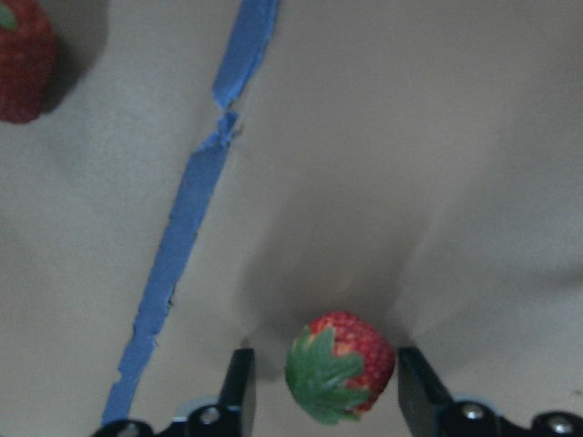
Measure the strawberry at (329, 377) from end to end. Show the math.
True size ≈ 3.1 cm
Opposite edges: (303, 408), (372, 327)
Size in pixels = sqrt((372 - 303)^2 + (408 - 327)^2) = 106 px
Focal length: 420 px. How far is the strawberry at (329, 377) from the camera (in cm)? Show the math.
Depth = focal length * true size / size in pixels = 420 * 3.1 / 106 = 12.3 cm
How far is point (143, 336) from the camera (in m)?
0.148
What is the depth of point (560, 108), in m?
0.108
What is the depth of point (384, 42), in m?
0.103
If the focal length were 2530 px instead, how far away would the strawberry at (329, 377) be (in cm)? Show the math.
Depth = focal length * true size / size in pixels = 2530 * 3.1 / 106 = 74.0 cm
